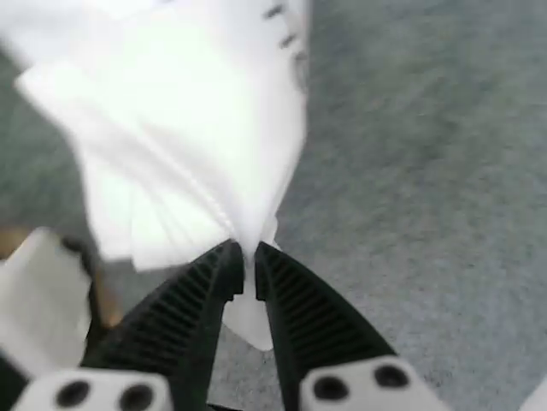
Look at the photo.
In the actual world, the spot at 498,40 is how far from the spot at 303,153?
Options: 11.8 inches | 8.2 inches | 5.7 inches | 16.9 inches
5.7 inches
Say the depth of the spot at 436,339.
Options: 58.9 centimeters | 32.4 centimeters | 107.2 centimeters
32.4 centimeters
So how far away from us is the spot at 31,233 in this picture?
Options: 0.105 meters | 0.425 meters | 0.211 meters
0.211 meters
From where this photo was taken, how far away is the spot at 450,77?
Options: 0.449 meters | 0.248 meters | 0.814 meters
0.248 meters
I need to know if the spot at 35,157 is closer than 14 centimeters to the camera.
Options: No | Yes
No
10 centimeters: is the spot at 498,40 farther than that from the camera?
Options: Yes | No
Yes
